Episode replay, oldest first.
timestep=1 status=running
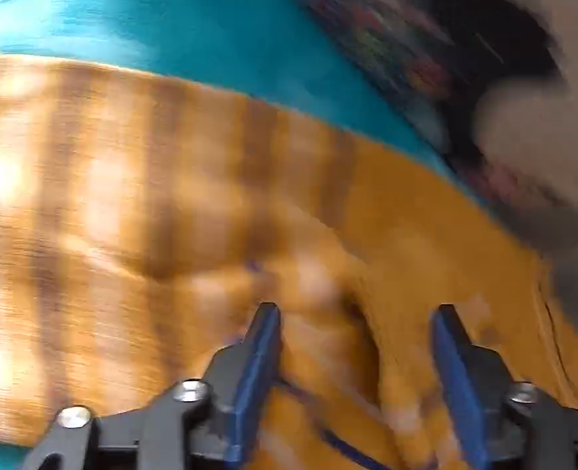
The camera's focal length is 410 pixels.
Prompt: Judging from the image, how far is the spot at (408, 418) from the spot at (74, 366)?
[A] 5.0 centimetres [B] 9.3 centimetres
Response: B

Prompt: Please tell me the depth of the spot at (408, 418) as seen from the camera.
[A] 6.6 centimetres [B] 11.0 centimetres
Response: B

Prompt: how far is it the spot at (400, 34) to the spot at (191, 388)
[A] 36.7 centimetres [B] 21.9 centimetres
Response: B

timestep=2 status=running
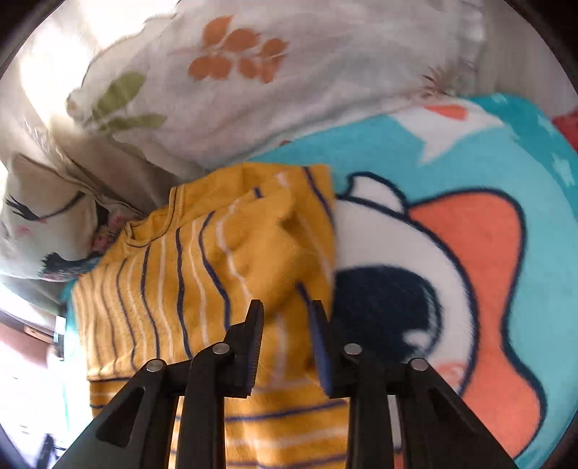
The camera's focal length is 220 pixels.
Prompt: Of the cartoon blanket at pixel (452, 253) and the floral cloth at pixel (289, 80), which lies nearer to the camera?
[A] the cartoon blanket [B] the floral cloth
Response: A

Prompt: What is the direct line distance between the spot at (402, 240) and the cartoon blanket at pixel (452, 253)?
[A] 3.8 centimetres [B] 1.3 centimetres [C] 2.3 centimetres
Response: A

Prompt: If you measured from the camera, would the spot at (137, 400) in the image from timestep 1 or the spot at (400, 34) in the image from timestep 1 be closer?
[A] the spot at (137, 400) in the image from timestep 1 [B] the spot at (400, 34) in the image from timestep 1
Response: A

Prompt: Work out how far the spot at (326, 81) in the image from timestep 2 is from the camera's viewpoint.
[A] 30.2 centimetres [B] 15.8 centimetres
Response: B

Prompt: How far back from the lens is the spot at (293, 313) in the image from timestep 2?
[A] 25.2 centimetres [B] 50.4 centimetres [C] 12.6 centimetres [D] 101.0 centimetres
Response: C

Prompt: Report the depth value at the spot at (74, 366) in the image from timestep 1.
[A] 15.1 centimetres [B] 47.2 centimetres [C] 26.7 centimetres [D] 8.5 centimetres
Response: D

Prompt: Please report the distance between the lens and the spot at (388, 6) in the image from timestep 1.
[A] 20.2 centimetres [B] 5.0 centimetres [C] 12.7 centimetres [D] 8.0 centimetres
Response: A

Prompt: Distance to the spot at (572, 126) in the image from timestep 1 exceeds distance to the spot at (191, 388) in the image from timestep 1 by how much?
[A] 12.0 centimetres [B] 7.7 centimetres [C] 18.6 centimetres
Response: A

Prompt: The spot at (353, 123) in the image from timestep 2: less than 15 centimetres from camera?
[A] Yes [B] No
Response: B

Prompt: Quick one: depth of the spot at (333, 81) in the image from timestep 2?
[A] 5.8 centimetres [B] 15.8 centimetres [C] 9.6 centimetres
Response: B

